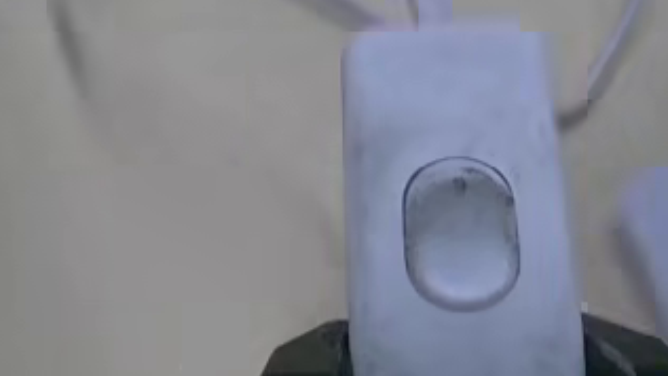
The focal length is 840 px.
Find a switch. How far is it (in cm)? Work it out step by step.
Position in the image: (459, 301)
Edge pixels: (461, 159), (461, 309)
Apparent span = 309 − 159 = 150 px
Real span ≈ 1.6 cm
Distance = focal length × real span / apparent span = 840 × 1.6 / 150 = 9.0 cm
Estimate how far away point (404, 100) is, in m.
0.091
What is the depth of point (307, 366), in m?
0.077
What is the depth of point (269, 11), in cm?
22.7
